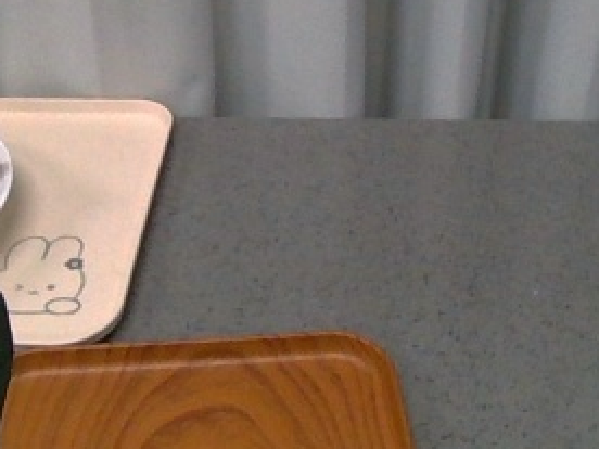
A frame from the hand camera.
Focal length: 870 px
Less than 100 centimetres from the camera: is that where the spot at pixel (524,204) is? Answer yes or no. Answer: yes
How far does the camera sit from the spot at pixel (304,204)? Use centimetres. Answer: approximately 60.6 centimetres
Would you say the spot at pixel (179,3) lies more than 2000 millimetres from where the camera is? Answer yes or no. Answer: no
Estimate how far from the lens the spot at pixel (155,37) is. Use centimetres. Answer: approximately 65.7 centimetres
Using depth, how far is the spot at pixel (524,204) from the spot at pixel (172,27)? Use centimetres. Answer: approximately 29.3 centimetres
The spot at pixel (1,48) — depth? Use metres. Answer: approximately 0.666 metres
